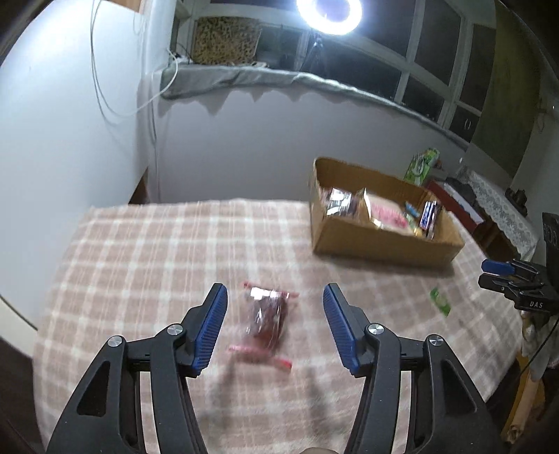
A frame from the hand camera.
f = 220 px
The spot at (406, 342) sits 0.066 m from the camera.
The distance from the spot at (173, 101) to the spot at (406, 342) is 0.711 m.
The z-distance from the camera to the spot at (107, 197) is 0.357 m.
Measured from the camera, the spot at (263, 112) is 0.599 m away.
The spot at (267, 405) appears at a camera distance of 0.135 m.
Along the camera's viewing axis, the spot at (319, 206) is 0.249 m out.
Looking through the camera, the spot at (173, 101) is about 0.503 m away.
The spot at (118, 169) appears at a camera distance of 0.402 m.
